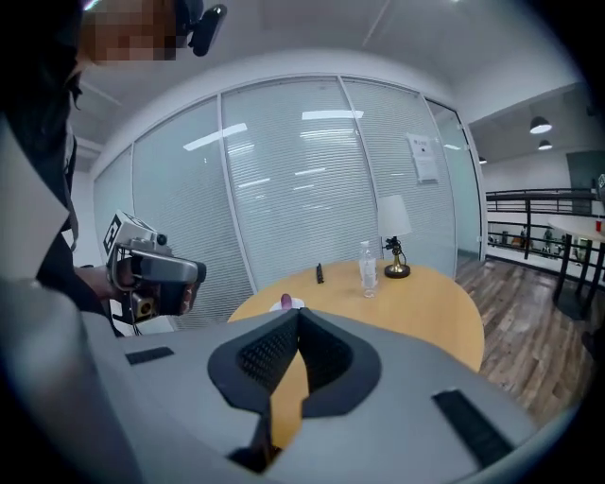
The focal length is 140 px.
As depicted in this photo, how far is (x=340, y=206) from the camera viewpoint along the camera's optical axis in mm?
1046

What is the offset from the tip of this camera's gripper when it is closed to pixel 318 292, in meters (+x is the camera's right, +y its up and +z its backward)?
(0.082, -0.201, -0.569)

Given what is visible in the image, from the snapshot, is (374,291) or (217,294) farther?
(217,294)

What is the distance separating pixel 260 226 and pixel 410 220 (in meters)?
1.293

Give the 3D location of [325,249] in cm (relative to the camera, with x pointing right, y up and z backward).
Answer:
(17.5, -6.3, -107.6)

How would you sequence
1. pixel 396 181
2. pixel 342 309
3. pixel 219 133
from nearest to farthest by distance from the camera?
1. pixel 342 309
2. pixel 219 133
3. pixel 396 181

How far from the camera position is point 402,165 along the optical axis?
1.039 metres

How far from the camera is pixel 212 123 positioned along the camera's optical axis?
0.878m

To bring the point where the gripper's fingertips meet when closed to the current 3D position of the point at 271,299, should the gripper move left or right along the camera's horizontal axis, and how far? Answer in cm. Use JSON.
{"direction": "left", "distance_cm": 15.4}

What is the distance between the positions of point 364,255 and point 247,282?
92.5 cm

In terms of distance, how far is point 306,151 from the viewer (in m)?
0.978

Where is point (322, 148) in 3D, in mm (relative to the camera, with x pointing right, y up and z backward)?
(155, 709, -983)

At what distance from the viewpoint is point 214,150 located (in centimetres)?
92.0

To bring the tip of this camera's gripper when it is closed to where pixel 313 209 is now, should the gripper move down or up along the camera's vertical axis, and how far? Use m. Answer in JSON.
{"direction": "up", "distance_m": 0.286}

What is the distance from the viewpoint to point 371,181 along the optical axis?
1037 mm

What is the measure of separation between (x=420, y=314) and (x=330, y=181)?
3.190ft

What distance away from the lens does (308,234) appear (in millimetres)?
1054

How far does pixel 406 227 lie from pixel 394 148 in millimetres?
970

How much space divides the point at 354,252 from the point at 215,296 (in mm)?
1236

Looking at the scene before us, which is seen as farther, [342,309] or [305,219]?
[305,219]

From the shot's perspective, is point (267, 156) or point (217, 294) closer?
point (267, 156)

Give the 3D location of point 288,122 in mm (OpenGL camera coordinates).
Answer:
(-110, 939, -936)

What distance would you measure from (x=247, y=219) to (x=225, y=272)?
1.538 ft

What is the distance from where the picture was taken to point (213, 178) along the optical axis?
3.123ft

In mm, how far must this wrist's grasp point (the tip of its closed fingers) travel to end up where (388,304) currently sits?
501

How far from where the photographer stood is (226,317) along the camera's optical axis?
1.109 m

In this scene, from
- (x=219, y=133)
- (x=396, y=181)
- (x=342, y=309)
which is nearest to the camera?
(x=342, y=309)
